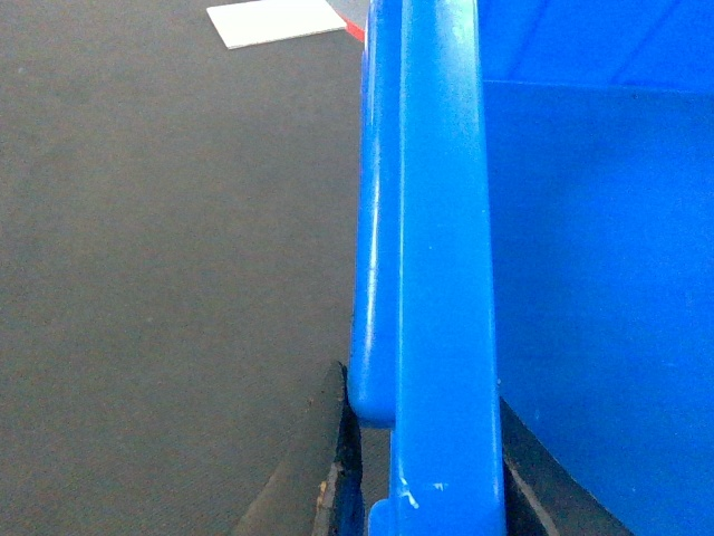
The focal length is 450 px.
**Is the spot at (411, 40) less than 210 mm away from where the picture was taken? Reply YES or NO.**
YES

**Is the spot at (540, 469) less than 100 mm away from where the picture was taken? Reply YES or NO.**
YES

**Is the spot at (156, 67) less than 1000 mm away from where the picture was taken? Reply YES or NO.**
YES

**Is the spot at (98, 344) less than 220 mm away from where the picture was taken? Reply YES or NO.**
NO

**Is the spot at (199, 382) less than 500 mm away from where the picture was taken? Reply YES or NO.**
YES

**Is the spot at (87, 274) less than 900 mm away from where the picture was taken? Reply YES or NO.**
YES

